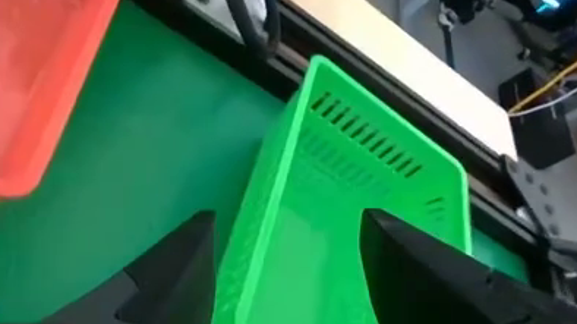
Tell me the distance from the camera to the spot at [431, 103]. The range from the camera to the spot at [431, 103] is 0.396 m.
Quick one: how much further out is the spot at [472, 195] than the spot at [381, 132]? Along the optical axis, the spot at [472, 195] is offset behind the spot at [381, 132] by 0.088 m.
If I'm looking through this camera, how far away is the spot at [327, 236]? The spot at [327, 236] is at a depth of 0.263 m.
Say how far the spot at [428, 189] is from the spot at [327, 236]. Measured point to point, the spot at [428, 189] and the spot at [327, 236] are 0.066 m apart.
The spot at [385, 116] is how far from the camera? The z-distance from the camera to the spot at [385, 116] is 0.257 m.
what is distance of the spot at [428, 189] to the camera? Relative to the camera, the spot at [428, 189] sits at a depth of 0.281 m.
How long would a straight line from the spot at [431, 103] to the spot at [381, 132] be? The spot at [431, 103] and the spot at [381, 132] sit about 0.150 m from each other.
